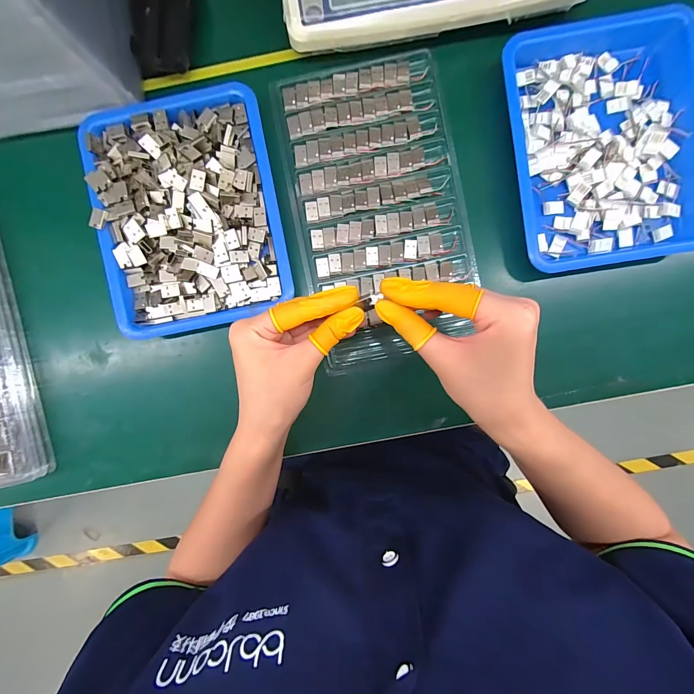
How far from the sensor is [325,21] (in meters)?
0.29

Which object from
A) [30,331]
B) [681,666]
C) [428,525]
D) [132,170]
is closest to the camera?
[681,666]

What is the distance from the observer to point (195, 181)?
30.5 cm

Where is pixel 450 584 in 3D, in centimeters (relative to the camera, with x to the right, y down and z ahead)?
(5.8, 13.3, 18.5)

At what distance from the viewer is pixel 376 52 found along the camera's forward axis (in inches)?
12.66

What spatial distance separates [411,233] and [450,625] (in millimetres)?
297

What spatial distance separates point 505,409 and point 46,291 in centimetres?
45.0

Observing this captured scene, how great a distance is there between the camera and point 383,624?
168 millimetres

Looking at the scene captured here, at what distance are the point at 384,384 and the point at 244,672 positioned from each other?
23.1 centimetres

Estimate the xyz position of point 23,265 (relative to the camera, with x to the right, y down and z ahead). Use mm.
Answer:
(-341, -86, 350)

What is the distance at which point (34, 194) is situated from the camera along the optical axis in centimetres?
35.4

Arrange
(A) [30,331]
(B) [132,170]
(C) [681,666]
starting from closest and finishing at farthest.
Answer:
(C) [681,666], (B) [132,170], (A) [30,331]

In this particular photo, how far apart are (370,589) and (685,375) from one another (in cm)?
36.5

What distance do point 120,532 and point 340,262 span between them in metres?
1.40

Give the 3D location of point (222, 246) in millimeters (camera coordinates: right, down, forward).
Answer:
(-121, -97, 320)

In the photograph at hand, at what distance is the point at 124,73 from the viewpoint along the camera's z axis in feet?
0.98

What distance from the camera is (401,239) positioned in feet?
1.07

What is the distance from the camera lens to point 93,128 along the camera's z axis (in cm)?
31.3

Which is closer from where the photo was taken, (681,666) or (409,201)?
(681,666)

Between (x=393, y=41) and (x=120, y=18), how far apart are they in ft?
0.82

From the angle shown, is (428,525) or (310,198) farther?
(310,198)

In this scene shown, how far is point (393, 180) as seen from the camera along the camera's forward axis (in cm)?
32.4
